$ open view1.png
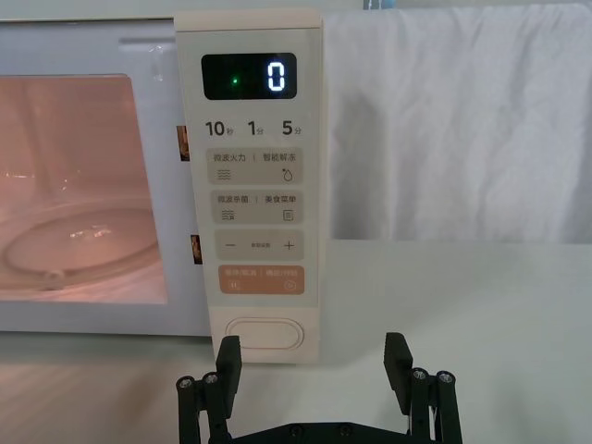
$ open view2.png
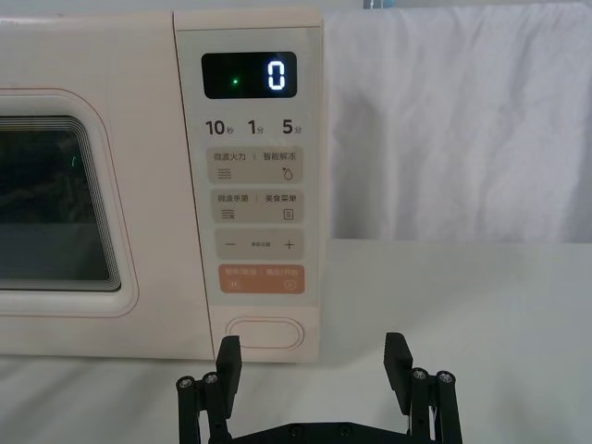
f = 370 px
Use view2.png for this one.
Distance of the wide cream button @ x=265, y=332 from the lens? Close to 26.7 cm.
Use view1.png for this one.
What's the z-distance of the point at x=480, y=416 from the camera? I'd say 25.1 cm.
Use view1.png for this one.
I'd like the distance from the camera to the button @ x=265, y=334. The depth is 26.8 cm.
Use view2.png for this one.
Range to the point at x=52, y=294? Approximately 26.8 cm.
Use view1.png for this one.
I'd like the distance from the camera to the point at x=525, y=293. That's 38.9 cm.
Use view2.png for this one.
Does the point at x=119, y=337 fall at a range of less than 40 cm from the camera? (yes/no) Yes.
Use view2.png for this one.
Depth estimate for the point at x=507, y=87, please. Its depth is about 50.2 cm.
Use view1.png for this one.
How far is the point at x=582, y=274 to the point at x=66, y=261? Best guess: 56.8 cm.
